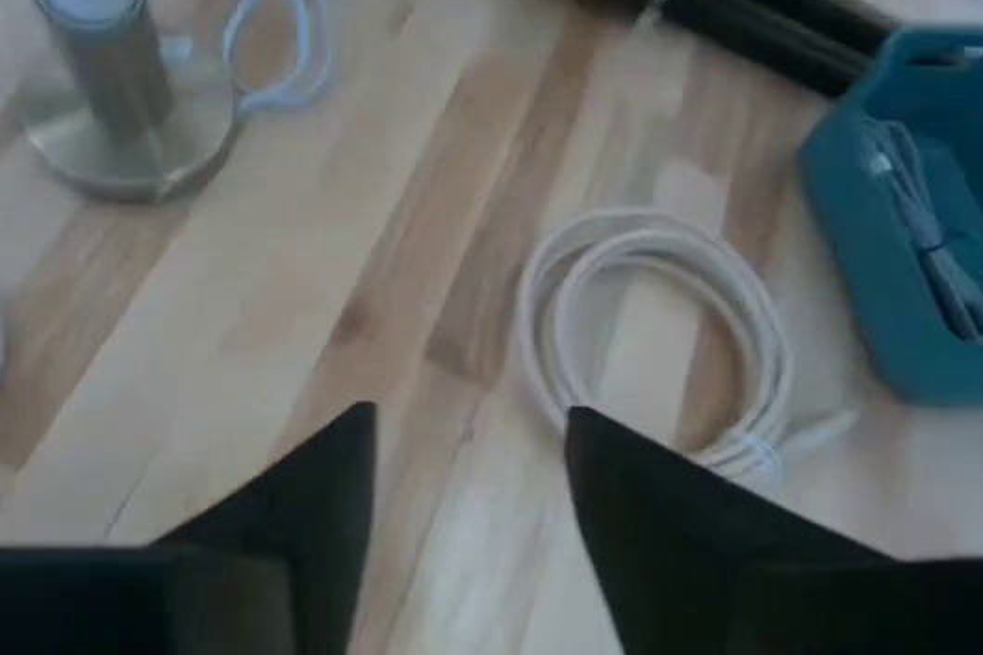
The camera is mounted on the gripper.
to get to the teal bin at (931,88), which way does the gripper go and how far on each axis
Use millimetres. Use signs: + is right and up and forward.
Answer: (294, 63, 285)
